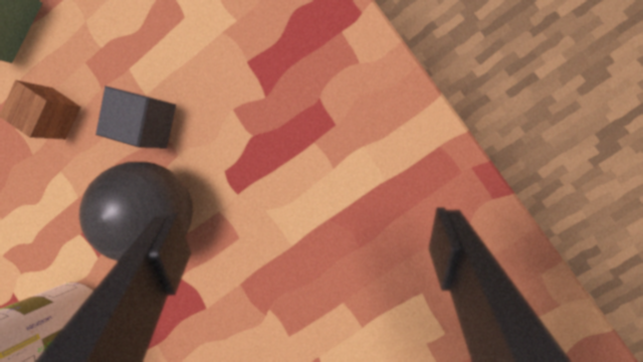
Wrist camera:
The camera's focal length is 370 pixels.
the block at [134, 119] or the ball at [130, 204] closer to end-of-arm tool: the ball
